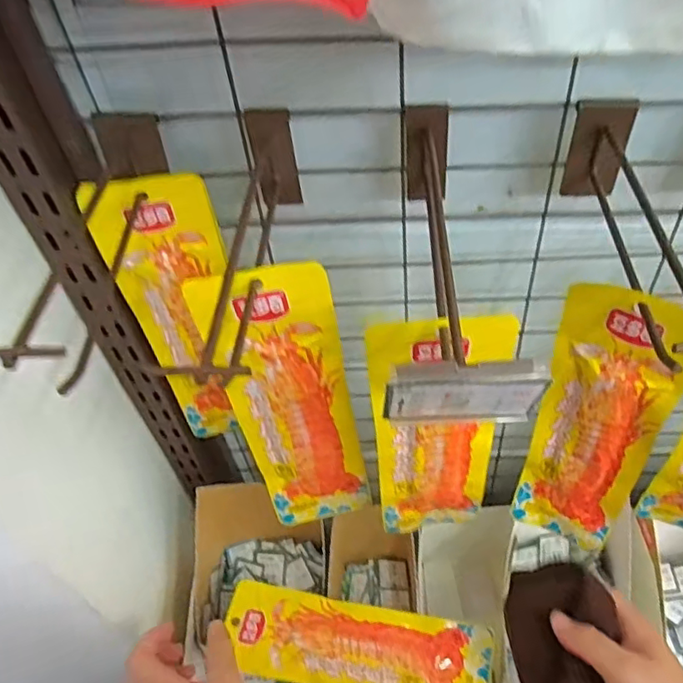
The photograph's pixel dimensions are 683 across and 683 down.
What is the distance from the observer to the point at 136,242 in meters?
0.408

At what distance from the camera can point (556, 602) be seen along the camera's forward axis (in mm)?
347

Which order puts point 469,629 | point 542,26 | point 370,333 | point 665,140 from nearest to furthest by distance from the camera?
point 542,26 < point 370,333 < point 665,140 < point 469,629

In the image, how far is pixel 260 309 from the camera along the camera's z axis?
32.9 cm

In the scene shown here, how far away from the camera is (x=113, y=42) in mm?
395

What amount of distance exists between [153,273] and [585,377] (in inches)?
11.41

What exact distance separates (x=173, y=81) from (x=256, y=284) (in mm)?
167

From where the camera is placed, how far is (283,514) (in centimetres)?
44.7

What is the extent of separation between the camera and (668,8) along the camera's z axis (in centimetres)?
15.4

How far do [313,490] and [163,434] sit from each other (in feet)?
0.568

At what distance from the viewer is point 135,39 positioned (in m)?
0.393

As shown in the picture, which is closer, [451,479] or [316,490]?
[451,479]

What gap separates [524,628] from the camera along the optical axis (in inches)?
14.02

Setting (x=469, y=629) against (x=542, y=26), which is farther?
(x=469, y=629)

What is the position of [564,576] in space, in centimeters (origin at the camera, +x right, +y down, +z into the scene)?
(14.8, 15.6, 35.2)

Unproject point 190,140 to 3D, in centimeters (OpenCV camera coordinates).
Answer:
(-9.4, -12.5, 42.7)

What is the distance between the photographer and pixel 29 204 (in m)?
0.387

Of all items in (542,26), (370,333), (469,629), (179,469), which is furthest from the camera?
(179,469)

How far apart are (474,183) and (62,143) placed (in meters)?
0.259

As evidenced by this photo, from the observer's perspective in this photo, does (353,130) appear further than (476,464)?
Yes

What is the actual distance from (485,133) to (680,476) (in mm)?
274

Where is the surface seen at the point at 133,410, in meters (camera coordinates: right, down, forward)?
(-0.173, 0.065, 0.517)

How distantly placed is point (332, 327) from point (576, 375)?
0.146 meters
